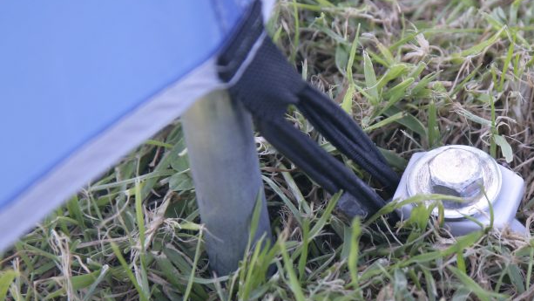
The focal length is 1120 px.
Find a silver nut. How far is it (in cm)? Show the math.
Position in the image: (456, 174)
Edges: (434, 157), (480, 194)
Span in pixels = √((480 − 434)² + (194 − 157)²) = 59 px
Real span ≈ 2.0 cm
Depth = focal length × real span ÷ span in pixels = 1120 × 2.0 ÷ 59 = 38.0 cm
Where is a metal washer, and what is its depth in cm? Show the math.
Position in the image: (467, 208)
Edges: (408, 177), (500, 185)
Span in pixels = √((500 − 408)² + (185 − 177)²) = 92 px
Real span ≈ 3.1 cm
Depth = focal length × real span ÷ span in pixels = 1120 × 3.1 ÷ 92 = 37.7 cm
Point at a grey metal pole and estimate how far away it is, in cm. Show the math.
Position in the image: (224, 176)
Edges: (215, 92), (234, 269)
Span in pixels = √((234 − 215)² + (269 − 92)²) = 178 px
Real span ≈ 5.3 cm
Depth = focal length × real span ÷ span in pixels = 1120 × 5.3 ÷ 178 = 33.3 cm
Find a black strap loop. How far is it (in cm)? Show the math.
Position in the image: (315, 106)
Edges: (230, 39), (381, 205)
Span in pixels = √((381 − 230)² + (205 − 39)²) = 224 px
Real span ≈ 6.5 cm
Depth = focal length × real span ÷ span in pixels = 1120 × 6.5 ÷ 224 = 32.5 cm
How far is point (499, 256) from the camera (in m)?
0.37
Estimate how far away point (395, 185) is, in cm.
38.6
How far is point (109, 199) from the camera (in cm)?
40.4
